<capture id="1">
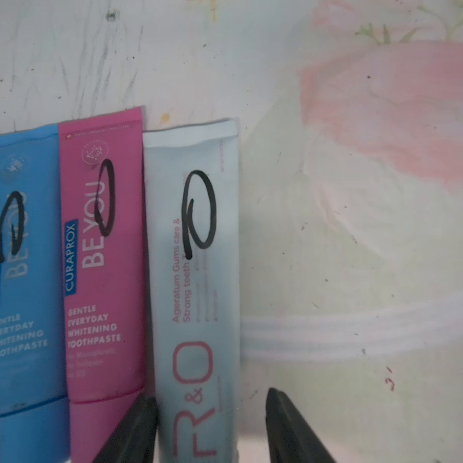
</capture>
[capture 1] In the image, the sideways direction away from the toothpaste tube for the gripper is right.
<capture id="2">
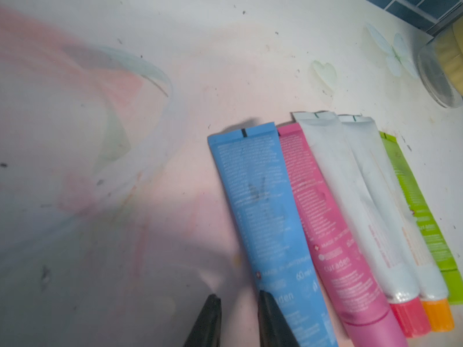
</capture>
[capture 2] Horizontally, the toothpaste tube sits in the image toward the right.
